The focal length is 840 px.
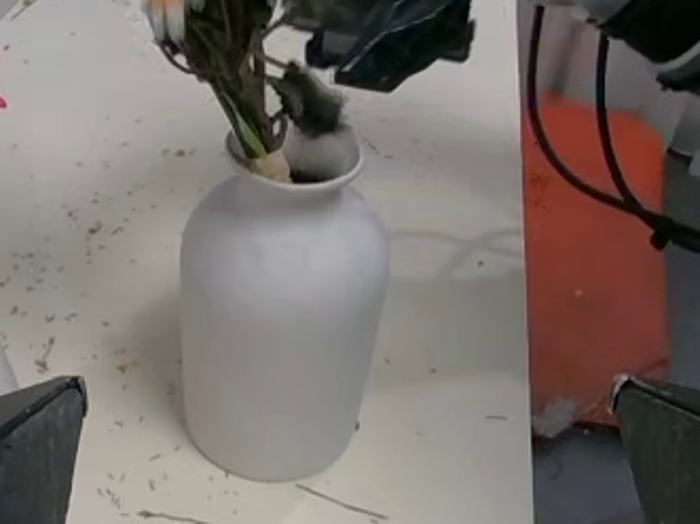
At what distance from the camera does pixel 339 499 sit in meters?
0.329

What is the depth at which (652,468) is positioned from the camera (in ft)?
0.314

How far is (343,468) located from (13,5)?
0.482 m

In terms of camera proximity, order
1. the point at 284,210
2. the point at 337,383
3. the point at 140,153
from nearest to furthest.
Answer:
the point at 284,210, the point at 337,383, the point at 140,153

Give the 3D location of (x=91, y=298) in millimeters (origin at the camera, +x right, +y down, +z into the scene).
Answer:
(-126, 18, 398)

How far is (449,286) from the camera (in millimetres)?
439

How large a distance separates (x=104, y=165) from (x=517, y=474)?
0.292 meters

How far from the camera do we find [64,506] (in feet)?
0.296

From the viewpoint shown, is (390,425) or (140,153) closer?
(390,425)

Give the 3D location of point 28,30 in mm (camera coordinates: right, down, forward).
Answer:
(-235, -170, 606)

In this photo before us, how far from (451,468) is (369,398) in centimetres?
4.9

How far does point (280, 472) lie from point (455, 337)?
12.5cm

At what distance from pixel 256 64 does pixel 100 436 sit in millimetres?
177

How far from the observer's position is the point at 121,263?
1.381 ft

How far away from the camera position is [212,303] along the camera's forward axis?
10.91 inches

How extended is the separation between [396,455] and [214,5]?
0.665ft

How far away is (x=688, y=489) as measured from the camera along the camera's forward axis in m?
0.087

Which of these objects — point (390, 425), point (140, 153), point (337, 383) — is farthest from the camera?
point (140, 153)

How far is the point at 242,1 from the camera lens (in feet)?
0.746

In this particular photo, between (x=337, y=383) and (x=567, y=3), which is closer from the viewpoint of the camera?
(x=337, y=383)

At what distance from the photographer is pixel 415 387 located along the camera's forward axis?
0.380 m

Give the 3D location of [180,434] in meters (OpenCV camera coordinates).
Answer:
(-0.071, 0.073, 0.342)

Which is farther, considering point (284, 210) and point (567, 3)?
point (567, 3)
